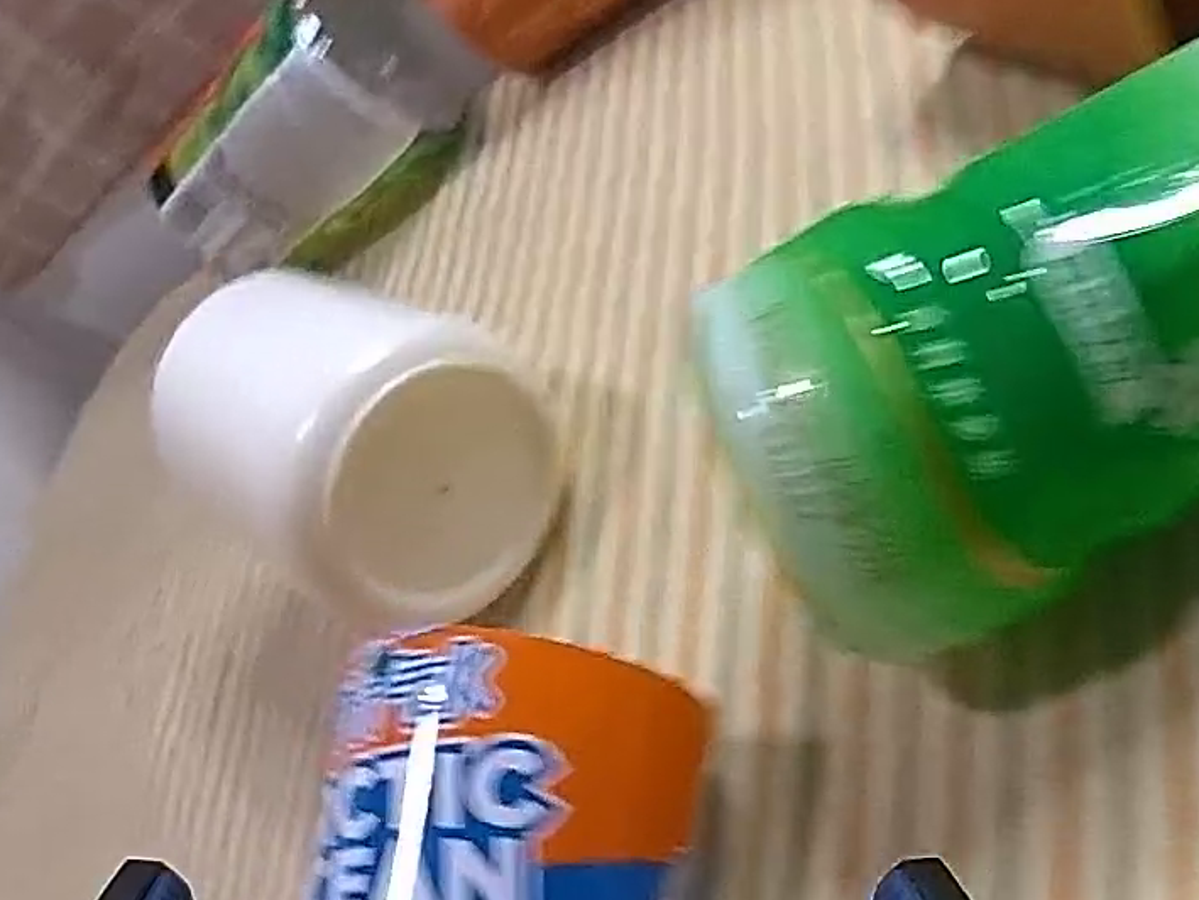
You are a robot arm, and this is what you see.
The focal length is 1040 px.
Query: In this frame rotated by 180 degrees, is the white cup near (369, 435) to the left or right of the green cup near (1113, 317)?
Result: Right.
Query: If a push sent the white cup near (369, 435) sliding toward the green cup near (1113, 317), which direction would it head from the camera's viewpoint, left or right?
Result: Right.
